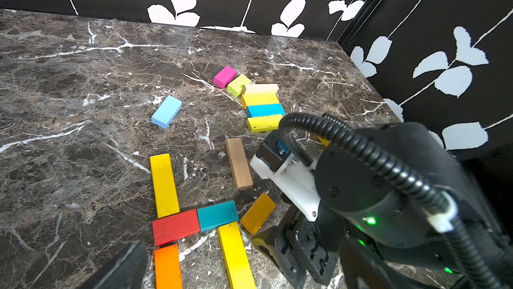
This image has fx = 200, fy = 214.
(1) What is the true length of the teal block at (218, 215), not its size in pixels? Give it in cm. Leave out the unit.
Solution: 5.9
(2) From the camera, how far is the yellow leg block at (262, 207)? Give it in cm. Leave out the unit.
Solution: 32.9
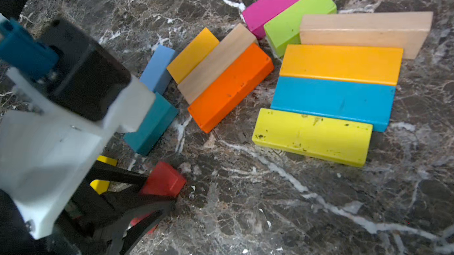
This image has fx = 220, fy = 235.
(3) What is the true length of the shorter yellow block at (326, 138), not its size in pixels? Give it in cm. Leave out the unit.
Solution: 8.8
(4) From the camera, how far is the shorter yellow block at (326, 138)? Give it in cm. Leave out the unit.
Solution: 16.9
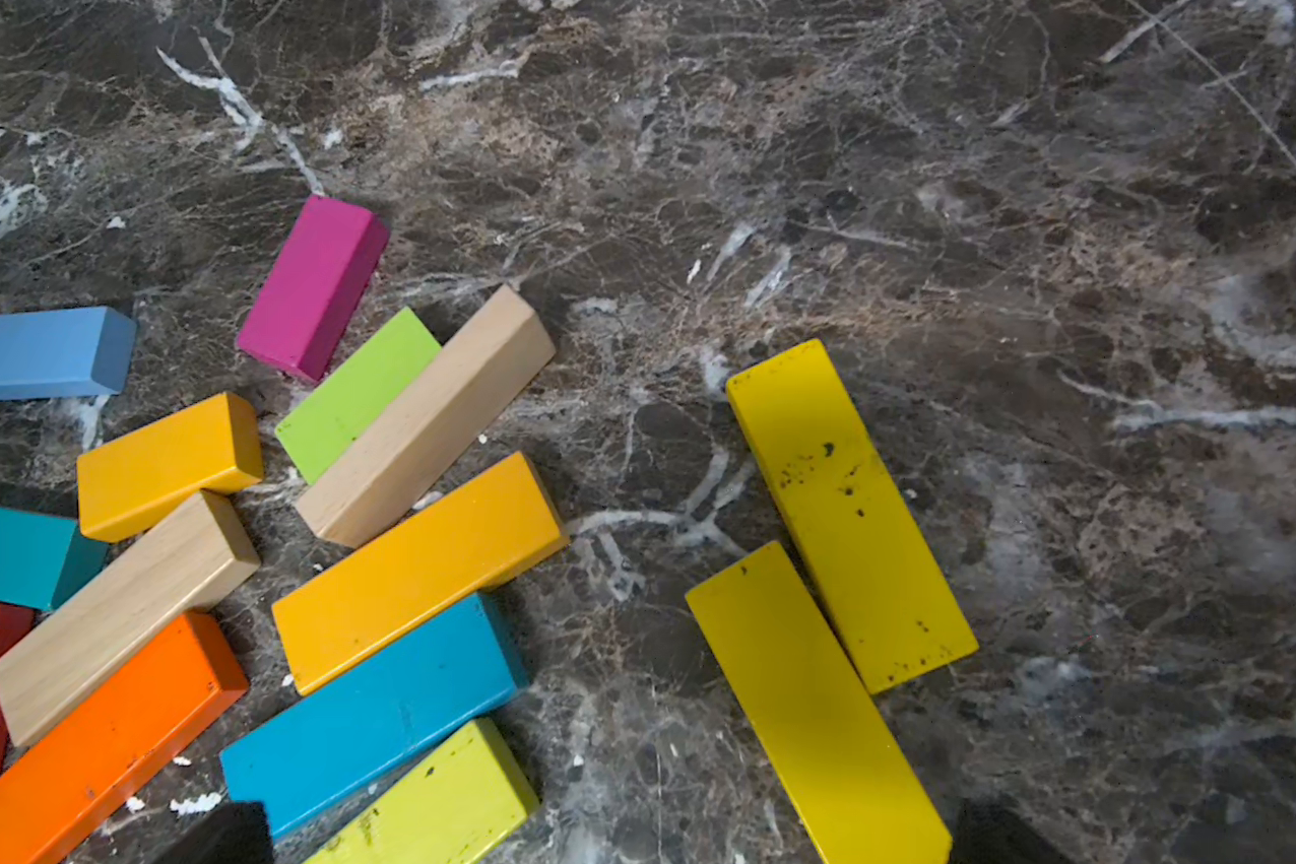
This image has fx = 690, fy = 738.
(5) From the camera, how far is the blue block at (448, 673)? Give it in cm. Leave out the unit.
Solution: 19.9
